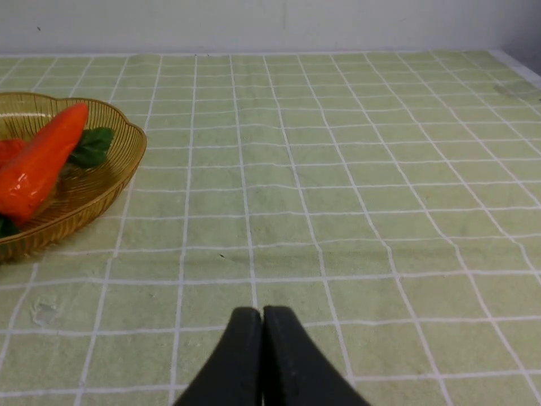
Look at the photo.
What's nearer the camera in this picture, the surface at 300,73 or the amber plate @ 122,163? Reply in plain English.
Should be the amber plate @ 122,163.
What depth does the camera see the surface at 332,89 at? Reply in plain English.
Roughly 678 mm from the viewpoint.
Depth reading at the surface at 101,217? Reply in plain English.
403 mm.
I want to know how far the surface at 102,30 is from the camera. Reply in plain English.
739 mm.
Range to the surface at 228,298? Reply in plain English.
About 333 mm.
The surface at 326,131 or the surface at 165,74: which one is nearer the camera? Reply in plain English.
The surface at 326,131, by the look of it.
